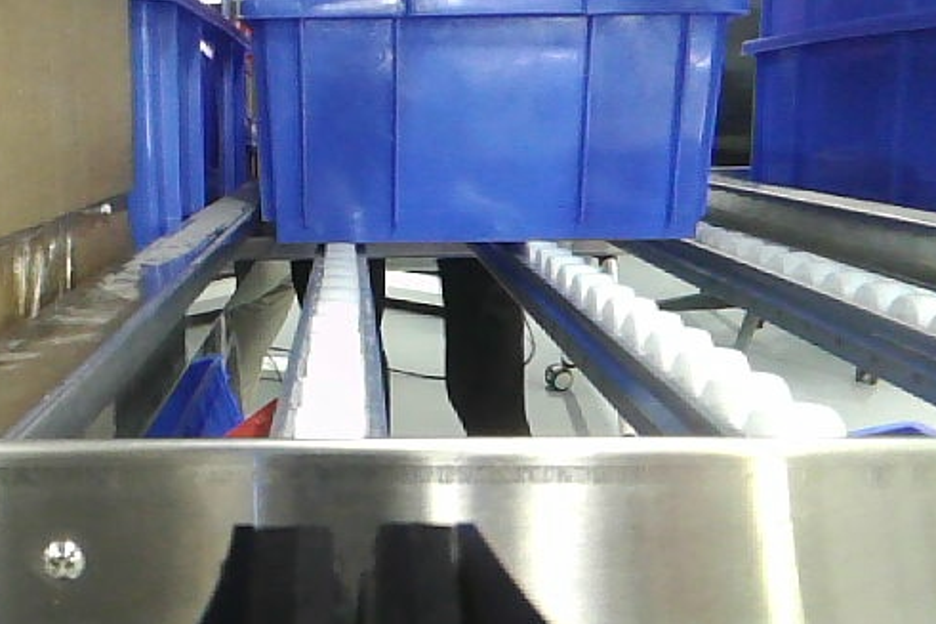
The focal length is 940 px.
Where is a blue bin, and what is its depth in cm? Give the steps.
Location: (488, 107)
Edge pixels: (258, 120), (715, 113)
Apparent size = sqrt((715 - 258)^2 + (120 - 113)^2) = 457 px
True size ≈ 34.2 cm
Distance = focal length * true size / apparent size = 940 * 34.2 / 457 = 70.3 cm
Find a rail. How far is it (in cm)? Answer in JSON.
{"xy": [651, 575], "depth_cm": 21.2}
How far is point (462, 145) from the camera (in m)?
0.715
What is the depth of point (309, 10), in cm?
67.7
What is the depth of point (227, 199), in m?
0.837
